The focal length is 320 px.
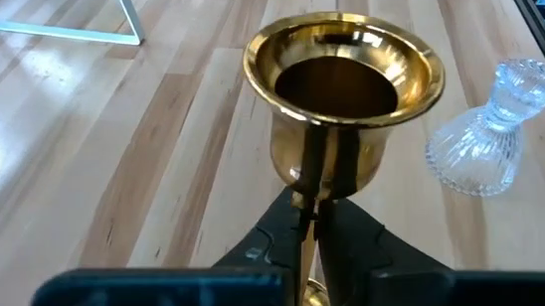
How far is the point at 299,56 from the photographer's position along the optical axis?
0.298 ft

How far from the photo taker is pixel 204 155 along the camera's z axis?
0.285 m

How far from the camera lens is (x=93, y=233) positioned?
24.4 centimetres

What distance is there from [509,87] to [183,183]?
0.245 meters

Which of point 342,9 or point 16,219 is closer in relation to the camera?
point 16,219

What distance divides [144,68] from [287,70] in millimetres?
313

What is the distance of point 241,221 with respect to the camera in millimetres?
247

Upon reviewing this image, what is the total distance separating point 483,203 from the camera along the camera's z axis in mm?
251

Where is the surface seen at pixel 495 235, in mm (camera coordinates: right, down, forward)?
(166, 62, 236)

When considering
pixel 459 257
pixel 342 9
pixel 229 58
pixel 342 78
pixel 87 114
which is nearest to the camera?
pixel 342 78

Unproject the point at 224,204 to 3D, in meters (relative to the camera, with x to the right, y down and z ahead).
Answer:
(-0.038, 0.041, 0.256)

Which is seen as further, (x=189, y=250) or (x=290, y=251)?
(x=189, y=250)

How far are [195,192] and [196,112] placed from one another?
0.291 ft

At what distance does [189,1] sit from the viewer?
44.2cm

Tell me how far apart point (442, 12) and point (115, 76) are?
40.6 cm

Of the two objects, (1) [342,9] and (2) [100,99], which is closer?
(2) [100,99]

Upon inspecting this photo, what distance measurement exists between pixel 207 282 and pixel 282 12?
43.3 cm

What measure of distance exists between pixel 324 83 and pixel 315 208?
0.116 feet

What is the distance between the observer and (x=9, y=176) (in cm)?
27.7

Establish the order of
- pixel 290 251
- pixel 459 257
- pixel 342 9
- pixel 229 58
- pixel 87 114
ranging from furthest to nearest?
1. pixel 342 9
2. pixel 229 58
3. pixel 87 114
4. pixel 459 257
5. pixel 290 251

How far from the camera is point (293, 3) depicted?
432mm

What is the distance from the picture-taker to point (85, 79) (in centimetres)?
34.8

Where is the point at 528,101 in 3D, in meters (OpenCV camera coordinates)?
(0.161, -0.032, 0.198)
